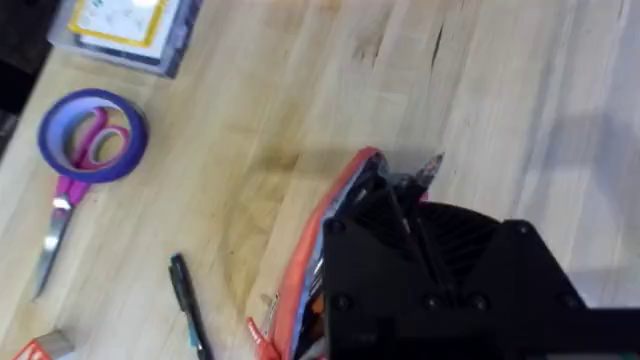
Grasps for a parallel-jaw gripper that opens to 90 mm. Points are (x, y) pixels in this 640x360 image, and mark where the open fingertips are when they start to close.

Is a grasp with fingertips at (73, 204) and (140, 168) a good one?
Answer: No

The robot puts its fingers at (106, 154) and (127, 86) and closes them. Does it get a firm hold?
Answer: Yes

